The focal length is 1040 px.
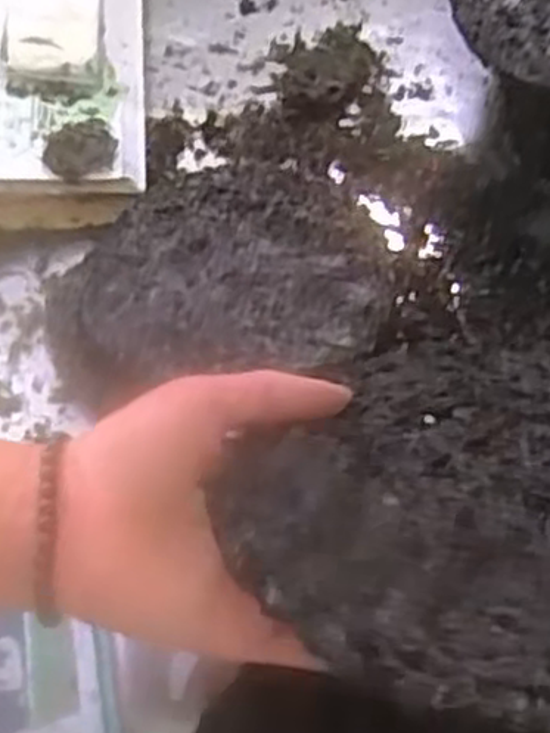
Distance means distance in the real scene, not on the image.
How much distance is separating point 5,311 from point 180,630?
0.43m

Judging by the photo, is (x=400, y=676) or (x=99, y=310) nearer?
(x=400, y=676)

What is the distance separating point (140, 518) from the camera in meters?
0.34

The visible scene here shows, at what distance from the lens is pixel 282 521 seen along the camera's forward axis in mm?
309

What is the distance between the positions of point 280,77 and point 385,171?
0.390ft

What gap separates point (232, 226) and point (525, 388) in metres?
0.37

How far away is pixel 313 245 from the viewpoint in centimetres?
69.1

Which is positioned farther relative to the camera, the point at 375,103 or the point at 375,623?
the point at 375,103

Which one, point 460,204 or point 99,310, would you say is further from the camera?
point 460,204

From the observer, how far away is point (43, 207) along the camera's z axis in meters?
0.76

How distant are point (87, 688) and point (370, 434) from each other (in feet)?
0.56

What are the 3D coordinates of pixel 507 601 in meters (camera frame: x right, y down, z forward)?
(0.060, 0.060, 0.264)

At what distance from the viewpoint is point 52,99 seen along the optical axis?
76.2 centimetres

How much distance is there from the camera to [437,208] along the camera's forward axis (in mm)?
752

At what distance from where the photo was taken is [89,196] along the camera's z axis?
74.3cm

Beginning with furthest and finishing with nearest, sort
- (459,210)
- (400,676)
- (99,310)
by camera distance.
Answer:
(459,210), (99,310), (400,676)

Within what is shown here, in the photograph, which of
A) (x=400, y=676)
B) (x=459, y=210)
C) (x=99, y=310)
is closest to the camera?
(x=400, y=676)

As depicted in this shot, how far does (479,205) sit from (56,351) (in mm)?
318

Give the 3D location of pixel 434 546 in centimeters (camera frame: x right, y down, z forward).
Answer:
(4.5, 5.0, 28.8)

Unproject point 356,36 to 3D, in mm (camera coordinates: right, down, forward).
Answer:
(66, -265, 840)

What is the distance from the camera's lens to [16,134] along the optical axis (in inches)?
29.20

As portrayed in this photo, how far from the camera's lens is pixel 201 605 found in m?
0.34

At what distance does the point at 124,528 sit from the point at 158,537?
0.48 inches
